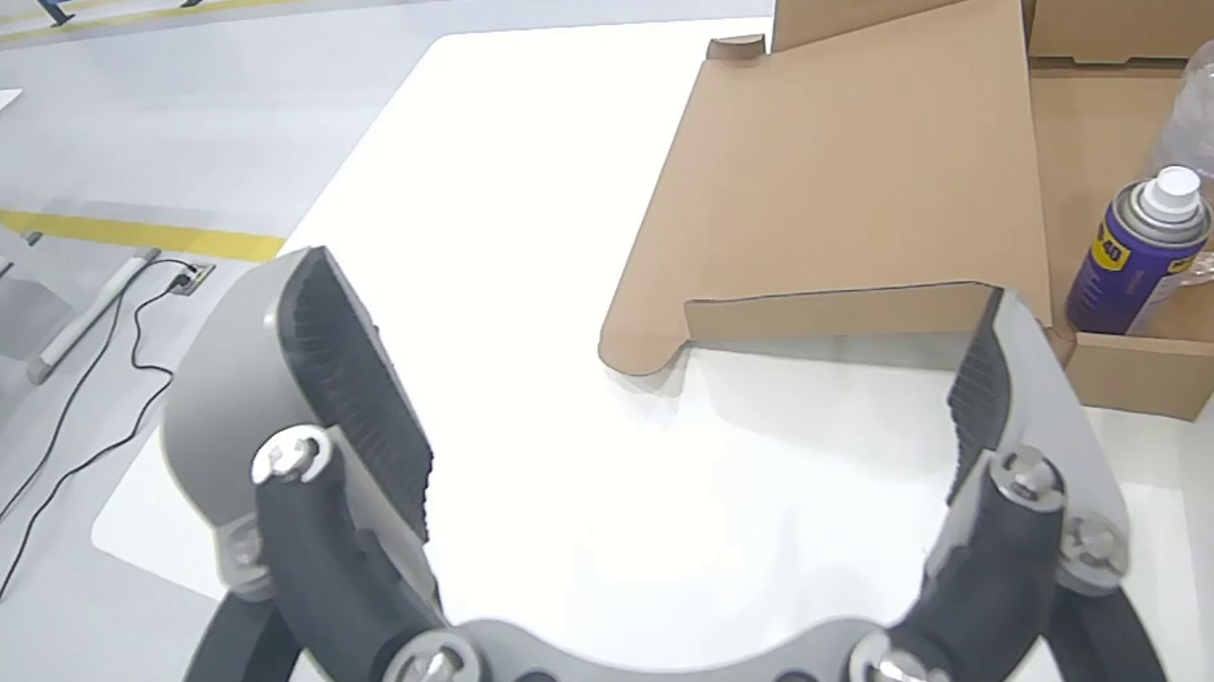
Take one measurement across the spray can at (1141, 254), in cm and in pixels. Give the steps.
Physical size: about 4.3 cm
Endpoints: (1099, 228), (1179, 277)
Size in the image = sqrt((1179 - 1099)^2 + (277 - 228)^2) = 94 px
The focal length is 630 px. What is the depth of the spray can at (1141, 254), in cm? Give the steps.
Distance from the camera = focal length * physical size / size in the image = 630 * 4.3 / 94 = 28.8 cm
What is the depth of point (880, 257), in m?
0.375
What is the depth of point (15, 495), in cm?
141.7
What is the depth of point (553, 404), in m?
0.414
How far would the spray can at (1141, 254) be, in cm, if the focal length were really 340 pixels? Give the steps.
Distance from the camera = focal length * physical size / size in the image = 340 * 4.3 / 94 = 15.6 cm
